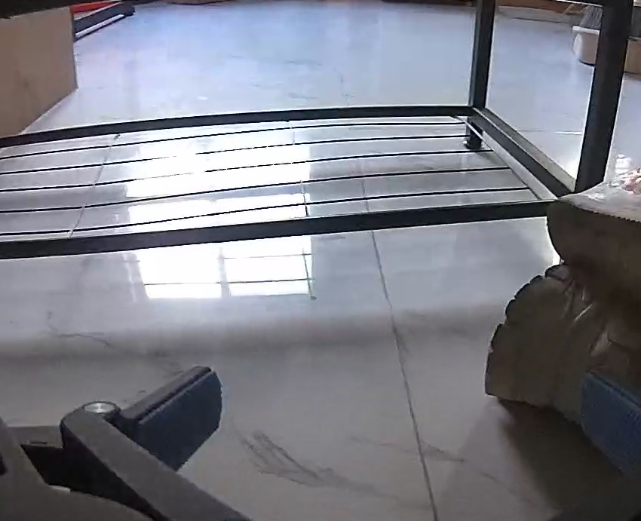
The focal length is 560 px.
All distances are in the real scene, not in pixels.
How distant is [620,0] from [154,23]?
206.3cm

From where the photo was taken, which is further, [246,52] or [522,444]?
[246,52]

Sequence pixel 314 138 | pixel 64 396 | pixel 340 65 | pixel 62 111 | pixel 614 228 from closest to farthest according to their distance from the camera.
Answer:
pixel 614 228 < pixel 64 396 < pixel 314 138 < pixel 62 111 < pixel 340 65

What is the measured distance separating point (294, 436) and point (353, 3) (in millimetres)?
2590

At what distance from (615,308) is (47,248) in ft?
1.49

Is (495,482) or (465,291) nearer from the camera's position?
(495,482)

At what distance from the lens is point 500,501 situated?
0.30 metres

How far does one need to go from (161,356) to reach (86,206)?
301 millimetres

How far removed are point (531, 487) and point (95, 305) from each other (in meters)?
0.38

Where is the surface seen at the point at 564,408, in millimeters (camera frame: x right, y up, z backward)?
(148, -93, -317)

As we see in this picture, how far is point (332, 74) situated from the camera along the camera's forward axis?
1.30m

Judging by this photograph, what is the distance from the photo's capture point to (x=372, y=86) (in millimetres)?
1190

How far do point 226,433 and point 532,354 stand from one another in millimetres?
200

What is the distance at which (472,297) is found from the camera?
46.9 cm

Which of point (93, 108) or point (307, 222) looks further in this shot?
point (93, 108)

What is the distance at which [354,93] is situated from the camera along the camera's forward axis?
1.14m

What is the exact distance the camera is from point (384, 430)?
351mm

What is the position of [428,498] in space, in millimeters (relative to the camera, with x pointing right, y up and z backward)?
(59, -139, -303)

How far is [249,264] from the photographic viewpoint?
1.721 ft

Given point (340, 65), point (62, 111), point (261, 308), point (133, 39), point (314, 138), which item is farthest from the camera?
point (133, 39)

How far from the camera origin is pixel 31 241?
46.4 cm

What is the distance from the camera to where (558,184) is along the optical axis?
525 mm

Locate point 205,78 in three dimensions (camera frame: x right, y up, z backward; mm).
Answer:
(-281, 426, -1271)
